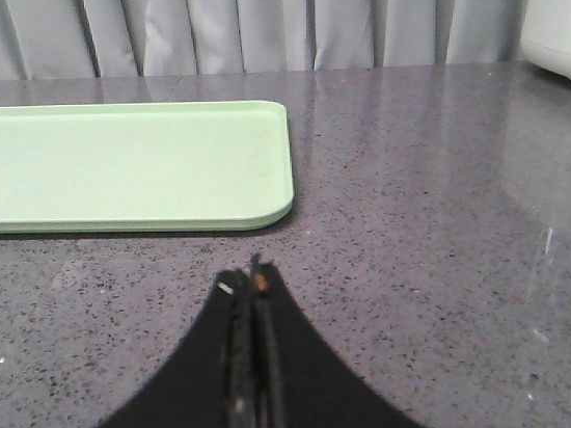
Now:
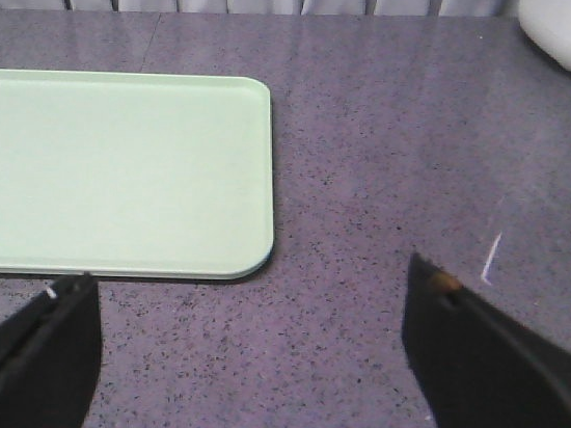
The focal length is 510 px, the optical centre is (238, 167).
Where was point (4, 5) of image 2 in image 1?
[39, 76]
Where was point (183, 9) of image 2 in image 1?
[202, 71]
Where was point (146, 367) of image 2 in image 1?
[161, 297]
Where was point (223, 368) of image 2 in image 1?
hidden
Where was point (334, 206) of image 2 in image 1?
[356, 181]
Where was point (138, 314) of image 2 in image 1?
[153, 259]
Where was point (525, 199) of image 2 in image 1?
[556, 169]
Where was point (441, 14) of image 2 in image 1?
[448, 62]
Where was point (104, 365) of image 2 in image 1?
[116, 297]
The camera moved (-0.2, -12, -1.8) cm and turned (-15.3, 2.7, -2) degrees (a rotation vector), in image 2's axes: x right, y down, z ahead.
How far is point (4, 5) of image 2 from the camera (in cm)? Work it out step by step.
Same point in image 1: (39, 76)
Lens distortion: small
With the camera's turn undone = (39, 76) rotated by (15.3, -2.7, 2) degrees = (-3, -88)
Shift in y = -88 − 5 = -93 px
Pixels from centre = -88 − 167 = -255 px
Depth = (focal length × move down − pixels from centre × move ahead) ÷ shift = (510 × (-12) − (-255) × (-1.8)) ÷ (-93) = (-6120 − 459) ÷ (-93) = -6579 ÷ (-93) = 70.7 cm
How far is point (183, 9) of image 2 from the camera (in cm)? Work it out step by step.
Same point in image 1: (202, 71)
Lens distortion: small
With the camera's turn undone = (202, 71) rotated by (15.3, -2.7, 2) degrees = (179, -84)
Shift in y = -84 − 9 = -93 px
Pixels from centre = -84 − 167 = -251 px
Depth = (focal length × move down − pixels from centre × move ahead) ÷ shift = (510 × (-12) − (-251) × (-1.8)) ÷ (-93) = (-6120 − 451.8) ÷ (-93) = -6571.8 ÷ (-93) = 70.7 cm
